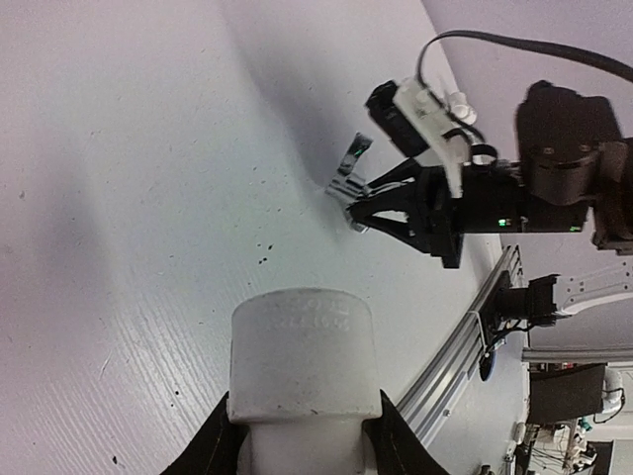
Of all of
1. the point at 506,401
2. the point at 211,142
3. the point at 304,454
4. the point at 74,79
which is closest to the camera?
the point at 304,454

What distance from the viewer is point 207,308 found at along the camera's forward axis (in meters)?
0.227

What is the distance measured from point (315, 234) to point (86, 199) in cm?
19.3

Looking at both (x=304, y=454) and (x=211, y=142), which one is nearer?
(x=304, y=454)

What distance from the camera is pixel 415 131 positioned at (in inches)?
8.53

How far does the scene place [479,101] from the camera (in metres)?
0.648

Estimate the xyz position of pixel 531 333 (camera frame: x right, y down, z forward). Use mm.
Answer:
(585, 267, 723)

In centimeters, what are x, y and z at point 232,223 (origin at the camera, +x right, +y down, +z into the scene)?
(-5.7, -0.7, 25.1)

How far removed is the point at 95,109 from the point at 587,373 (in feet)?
5.324

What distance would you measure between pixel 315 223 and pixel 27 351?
0.251 m

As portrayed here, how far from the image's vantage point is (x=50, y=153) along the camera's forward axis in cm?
16.5

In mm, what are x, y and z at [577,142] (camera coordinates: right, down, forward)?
(149, -50, 141)

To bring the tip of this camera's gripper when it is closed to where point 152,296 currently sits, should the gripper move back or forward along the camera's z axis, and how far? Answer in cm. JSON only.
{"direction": "forward", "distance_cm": 10.9}

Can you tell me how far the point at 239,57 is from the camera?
0.273 meters

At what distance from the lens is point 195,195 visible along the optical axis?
0.764 ft

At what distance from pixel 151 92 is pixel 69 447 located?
251 millimetres

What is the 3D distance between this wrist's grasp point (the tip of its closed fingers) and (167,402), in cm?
15.4

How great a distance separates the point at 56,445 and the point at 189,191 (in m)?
0.199

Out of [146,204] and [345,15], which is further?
[345,15]

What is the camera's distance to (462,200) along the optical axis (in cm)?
23.9

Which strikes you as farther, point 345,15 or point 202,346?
point 345,15

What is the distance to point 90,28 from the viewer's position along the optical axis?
18.3 cm

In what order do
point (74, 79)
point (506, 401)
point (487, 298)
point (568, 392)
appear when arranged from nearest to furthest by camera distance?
point (74, 79) < point (487, 298) < point (506, 401) < point (568, 392)

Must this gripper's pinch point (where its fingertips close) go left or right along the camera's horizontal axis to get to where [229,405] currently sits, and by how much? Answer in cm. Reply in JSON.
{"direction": "left", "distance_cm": 2.0}

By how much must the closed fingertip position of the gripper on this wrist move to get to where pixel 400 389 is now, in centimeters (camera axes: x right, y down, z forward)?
(11.0, 13.7, 27.2)

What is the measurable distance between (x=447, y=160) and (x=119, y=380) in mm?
266

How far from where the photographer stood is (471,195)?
0.769 ft
